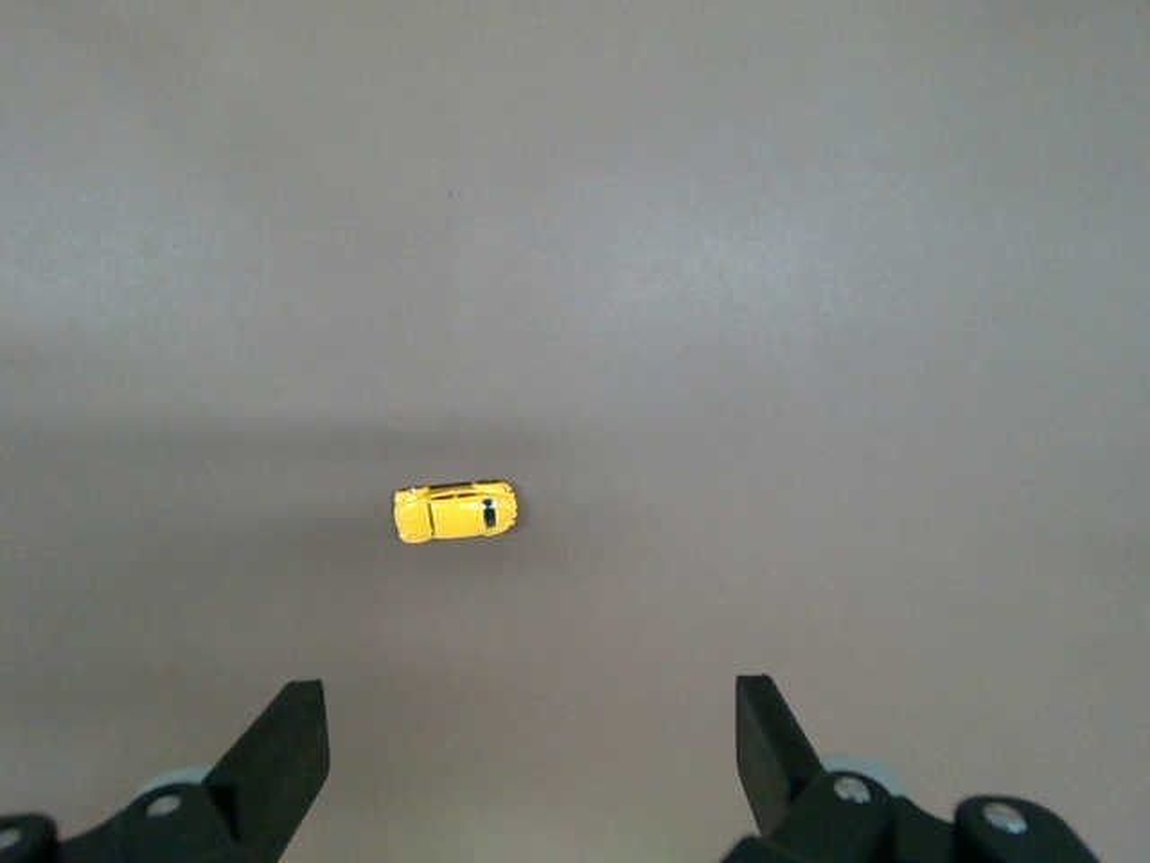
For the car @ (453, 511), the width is 4.6 cm.
